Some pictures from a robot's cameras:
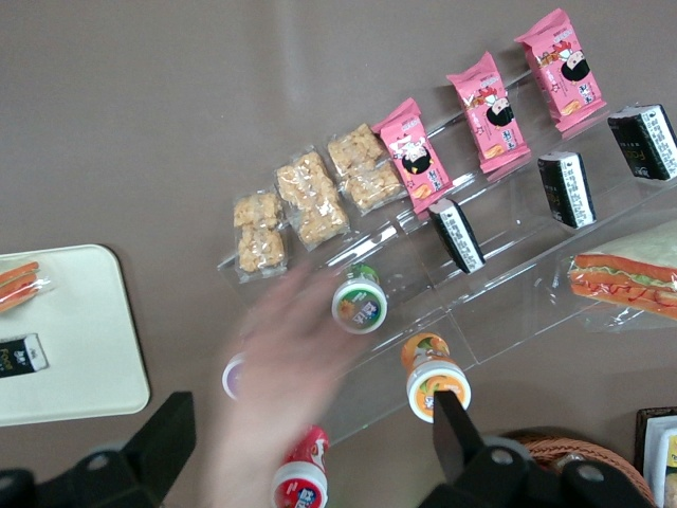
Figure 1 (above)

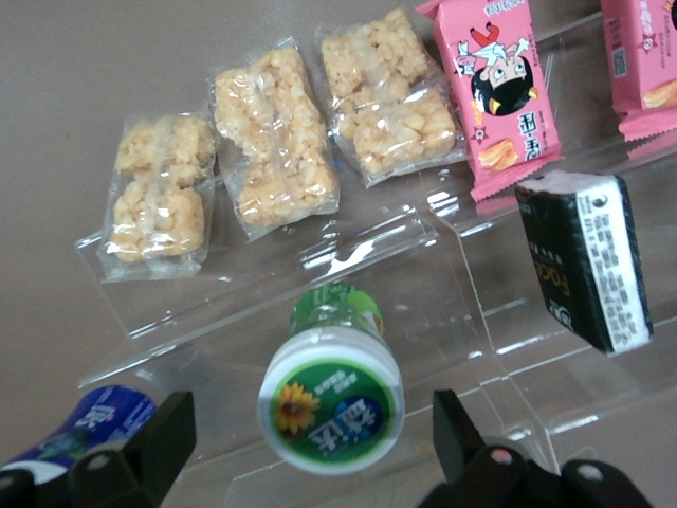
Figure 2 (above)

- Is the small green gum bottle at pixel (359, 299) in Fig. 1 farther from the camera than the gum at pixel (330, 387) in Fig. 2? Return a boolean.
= true
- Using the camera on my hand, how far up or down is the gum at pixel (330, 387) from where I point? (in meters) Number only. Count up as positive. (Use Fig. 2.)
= +0.007
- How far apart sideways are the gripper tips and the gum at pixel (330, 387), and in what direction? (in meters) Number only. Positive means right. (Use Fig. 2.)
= +0.005
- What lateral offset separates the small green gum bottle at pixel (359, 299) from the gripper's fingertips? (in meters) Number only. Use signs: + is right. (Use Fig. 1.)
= +0.025
